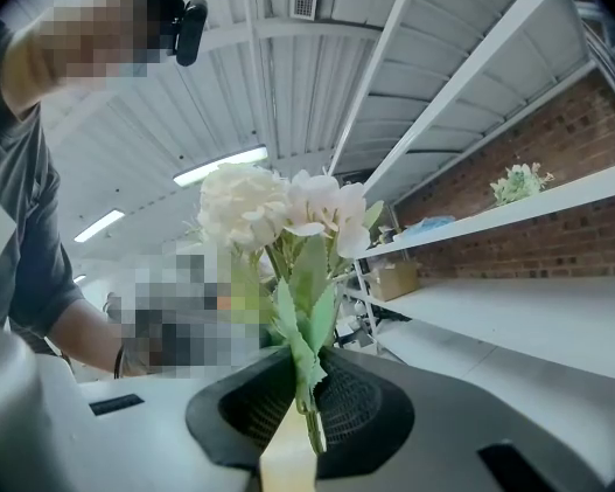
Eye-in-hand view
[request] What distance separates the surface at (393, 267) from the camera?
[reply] 121.2 centimeters
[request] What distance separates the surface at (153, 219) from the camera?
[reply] 299.5 centimeters
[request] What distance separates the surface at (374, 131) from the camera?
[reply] 117.0 centimeters
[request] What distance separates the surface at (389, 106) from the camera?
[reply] 93.4 centimeters
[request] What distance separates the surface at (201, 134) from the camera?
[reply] 177.3 centimeters
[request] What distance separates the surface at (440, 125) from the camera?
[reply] 59.4 centimeters
